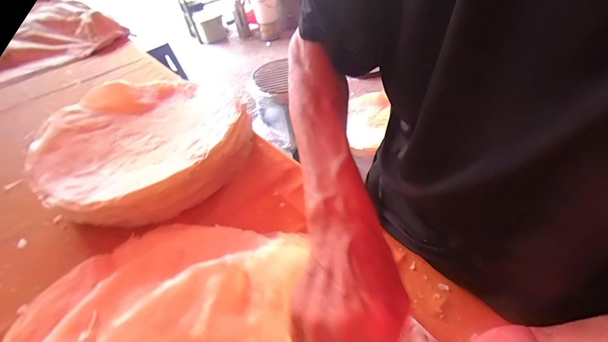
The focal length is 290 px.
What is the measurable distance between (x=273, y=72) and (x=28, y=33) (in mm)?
1013

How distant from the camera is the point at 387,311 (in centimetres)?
19.9

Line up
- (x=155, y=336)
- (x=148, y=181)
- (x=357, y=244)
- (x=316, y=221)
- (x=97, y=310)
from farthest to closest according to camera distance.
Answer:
1. (x=148, y=181)
2. (x=97, y=310)
3. (x=155, y=336)
4. (x=316, y=221)
5. (x=357, y=244)

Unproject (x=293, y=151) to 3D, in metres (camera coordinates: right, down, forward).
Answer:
(-0.053, -0.103, 1.558)

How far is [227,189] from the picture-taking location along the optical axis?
1.689 ft

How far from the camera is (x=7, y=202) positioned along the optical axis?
1.907 ft

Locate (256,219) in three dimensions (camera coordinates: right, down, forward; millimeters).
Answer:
(-77, 78, 477)

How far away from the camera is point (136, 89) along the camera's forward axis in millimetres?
660

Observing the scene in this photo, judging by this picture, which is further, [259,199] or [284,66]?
[284,66]

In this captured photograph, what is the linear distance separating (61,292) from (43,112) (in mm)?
728

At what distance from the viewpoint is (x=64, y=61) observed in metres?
1.088

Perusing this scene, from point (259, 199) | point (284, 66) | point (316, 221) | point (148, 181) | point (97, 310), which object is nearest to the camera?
point (316, 221)

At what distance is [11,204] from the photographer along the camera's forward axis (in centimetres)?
58.2

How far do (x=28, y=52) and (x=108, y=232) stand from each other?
113.6 cm

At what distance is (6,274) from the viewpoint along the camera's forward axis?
45.2cm

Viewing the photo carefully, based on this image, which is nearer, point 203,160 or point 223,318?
point 223,318

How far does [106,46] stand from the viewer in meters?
1.121

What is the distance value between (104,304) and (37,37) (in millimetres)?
1352

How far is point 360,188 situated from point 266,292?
0.577 feet

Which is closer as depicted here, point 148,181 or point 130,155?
point 148,181

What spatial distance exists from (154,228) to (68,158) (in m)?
0.202

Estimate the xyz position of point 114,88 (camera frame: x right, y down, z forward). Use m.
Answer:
(-0.419, -0.183, 0.650)

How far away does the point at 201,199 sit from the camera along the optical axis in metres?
0.505
